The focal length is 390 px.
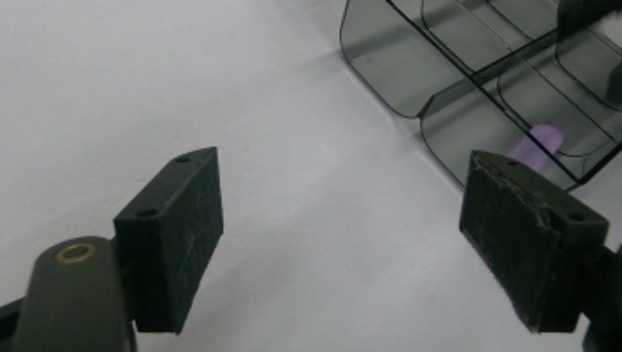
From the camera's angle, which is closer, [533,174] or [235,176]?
[533,174]

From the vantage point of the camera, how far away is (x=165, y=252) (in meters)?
0.072

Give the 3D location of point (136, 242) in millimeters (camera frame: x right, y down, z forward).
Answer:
(-32, 12, 71)

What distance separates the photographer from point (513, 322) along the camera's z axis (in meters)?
0.147

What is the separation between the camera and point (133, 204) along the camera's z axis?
75 mm

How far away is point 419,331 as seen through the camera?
13.8 cm

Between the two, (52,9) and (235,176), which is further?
(52,9)

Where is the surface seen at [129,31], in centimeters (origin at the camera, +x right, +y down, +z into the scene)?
(-8.5, -6.8, 18.5)

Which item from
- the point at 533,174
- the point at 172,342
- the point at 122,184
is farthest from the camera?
the point at 122,184

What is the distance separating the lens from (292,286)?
13.9cm

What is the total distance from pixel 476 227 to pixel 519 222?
1.8 cm

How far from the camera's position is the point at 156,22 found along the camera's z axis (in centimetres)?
19.1

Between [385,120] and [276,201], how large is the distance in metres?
0.068

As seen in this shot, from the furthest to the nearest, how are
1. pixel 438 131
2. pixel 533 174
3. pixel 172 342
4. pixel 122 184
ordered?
pixel 438 131 → pixel 122 184 → pixel 172 342 → pixel 533 174

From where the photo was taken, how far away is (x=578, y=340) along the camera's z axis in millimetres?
146

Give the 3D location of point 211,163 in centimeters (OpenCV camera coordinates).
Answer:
(-2.5, -0.3, 9.9)

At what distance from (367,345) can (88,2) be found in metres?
0.200

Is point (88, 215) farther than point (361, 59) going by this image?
No

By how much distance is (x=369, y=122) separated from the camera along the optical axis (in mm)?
183

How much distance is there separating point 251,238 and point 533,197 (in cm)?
9.7

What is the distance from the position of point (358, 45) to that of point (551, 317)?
144 millimetres

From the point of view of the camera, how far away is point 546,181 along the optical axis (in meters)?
0.085

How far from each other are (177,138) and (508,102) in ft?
0.544
